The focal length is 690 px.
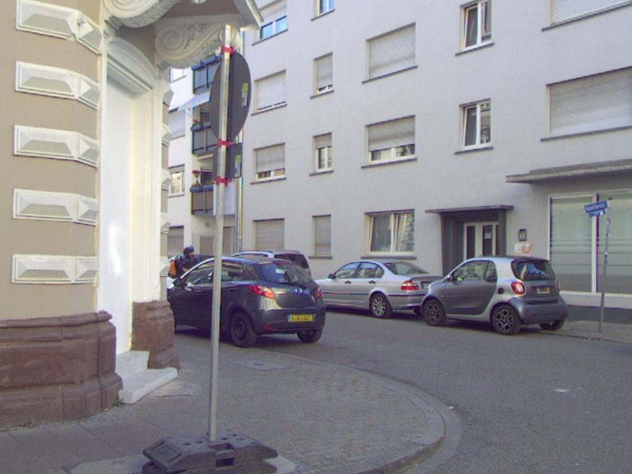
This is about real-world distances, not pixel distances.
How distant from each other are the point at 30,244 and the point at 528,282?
1085 cm

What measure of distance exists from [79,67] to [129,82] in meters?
1.69

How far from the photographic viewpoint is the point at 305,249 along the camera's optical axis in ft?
82.5

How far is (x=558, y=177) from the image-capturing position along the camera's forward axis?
17.7 m

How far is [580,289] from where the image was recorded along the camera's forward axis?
17.2 m

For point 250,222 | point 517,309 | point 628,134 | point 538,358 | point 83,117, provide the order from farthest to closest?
1. point 250,222
2. point 628,134
3. point 517,309
4. point 538,358
5. point 83,117

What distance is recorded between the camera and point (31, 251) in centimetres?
579

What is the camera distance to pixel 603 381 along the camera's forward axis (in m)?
8.69

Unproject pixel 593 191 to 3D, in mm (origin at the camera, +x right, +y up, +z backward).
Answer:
(6503, 1028, -17125)

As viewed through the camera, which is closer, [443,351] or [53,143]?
[53,143]

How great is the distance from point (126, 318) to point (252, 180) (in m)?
20.0

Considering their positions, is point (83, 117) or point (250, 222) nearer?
point (83, 117)

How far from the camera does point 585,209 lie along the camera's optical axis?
588 inches

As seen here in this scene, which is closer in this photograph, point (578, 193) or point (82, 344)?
point (82, 344)

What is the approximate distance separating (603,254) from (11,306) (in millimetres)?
14576

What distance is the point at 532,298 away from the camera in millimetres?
14347

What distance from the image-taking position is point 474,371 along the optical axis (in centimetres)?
920

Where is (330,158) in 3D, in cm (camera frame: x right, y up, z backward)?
(46, 264, -2417)

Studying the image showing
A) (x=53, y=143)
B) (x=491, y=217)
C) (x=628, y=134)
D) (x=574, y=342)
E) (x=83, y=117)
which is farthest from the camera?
(x=491, y=217)

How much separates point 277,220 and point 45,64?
20.9 m

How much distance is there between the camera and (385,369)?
9339 mm

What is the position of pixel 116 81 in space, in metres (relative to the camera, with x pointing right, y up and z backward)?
(-2.32, 1.75, -7.78)

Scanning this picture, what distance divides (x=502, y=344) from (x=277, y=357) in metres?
4.03
